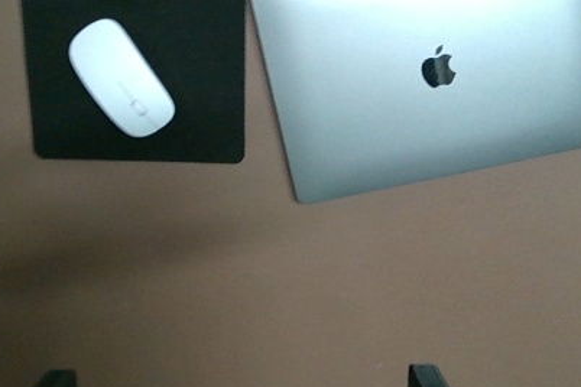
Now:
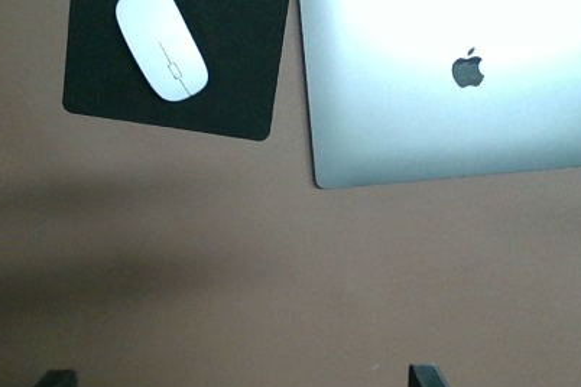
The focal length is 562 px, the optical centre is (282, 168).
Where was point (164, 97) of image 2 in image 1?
[132, 134]
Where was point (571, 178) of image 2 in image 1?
[556, 163]
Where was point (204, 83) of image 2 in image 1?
[171, 115]
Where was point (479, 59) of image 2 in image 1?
[448, 57]
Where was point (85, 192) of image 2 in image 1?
[71, 234]
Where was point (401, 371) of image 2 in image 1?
[402, 370]
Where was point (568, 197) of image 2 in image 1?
[554, 182]
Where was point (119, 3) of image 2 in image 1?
[72, 45]
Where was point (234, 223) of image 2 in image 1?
[222, 246]
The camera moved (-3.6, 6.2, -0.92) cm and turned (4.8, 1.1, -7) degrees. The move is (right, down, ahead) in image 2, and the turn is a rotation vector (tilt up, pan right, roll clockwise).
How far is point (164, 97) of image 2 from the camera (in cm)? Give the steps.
Match in image 1: (132, 134)
Lens distortion: small
Without the rotation = (132, 134) rotated by (-4.8, -1.1, 7) degrees = (123, 162)
Shift in y = 162 - 97 = 65 px
Pixels from centre = 162 - 168 = -6 px
Depth = (focal length * move down - pixels from centre * move ahead) / shift = (562 * 6.2 - (-6) * (-0.92)) / 65 = (3484.4 - 5.52) / 65 = 3478.88 / 65 = 53.5 cm
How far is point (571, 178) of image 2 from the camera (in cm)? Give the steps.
Match in image 1: (556, 163)
Lens distortion: small
Without the rotation = (556, 163) rotated by (-4.8, -1.1, 7) degrees = (540, 243)
Shift in y = 243 - 178 = 65 px
Pixels from centre = 243 - 168 = 75 px
Depth = (focal length * move down - pixels from centre * move ahead) / shift = (562 * 6.2 - 75 * (-0.92)) / 65 = (3484.4 - (-69)) / 65 = 3553.4 / 65 = 54.7 cm
